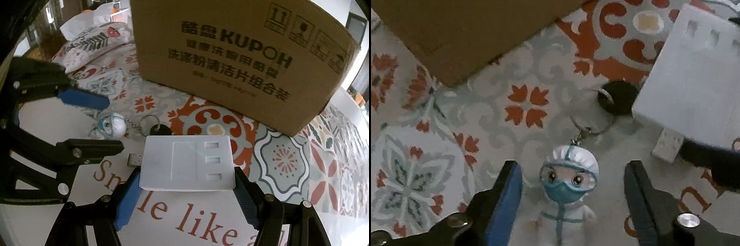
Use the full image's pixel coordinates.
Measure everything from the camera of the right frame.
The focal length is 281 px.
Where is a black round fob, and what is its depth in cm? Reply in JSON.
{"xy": [616, 96], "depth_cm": 15.2}
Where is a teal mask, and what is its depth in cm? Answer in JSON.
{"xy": [566, 200], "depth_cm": 11.0}
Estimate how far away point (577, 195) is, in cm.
11.0
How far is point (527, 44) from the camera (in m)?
0.177
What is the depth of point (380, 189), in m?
0.145
